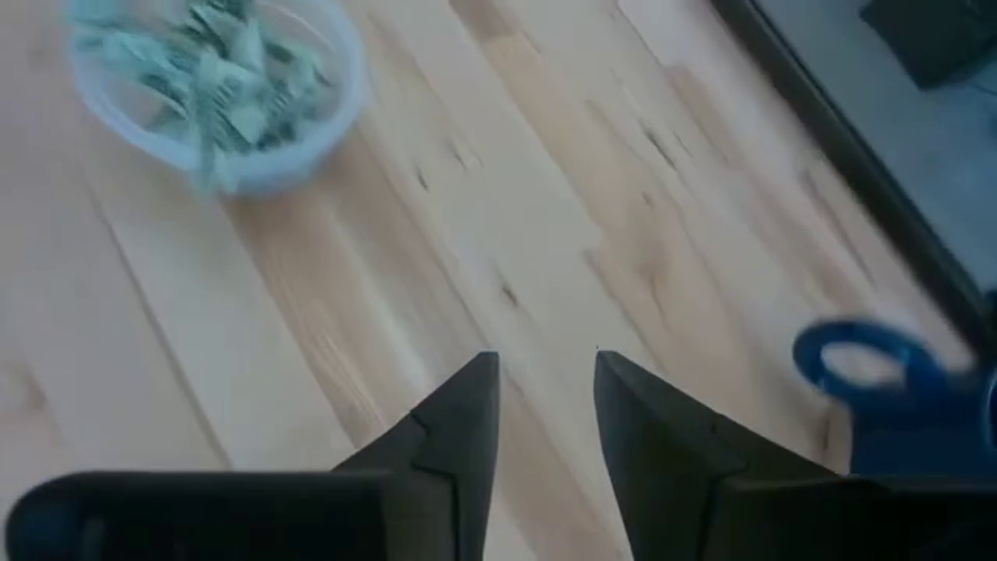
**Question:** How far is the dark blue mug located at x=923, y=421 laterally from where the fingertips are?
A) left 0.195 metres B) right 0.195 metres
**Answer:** B

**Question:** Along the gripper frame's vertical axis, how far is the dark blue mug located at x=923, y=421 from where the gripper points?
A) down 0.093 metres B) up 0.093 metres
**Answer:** A

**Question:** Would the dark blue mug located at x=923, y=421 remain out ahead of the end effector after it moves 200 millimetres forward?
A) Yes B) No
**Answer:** B

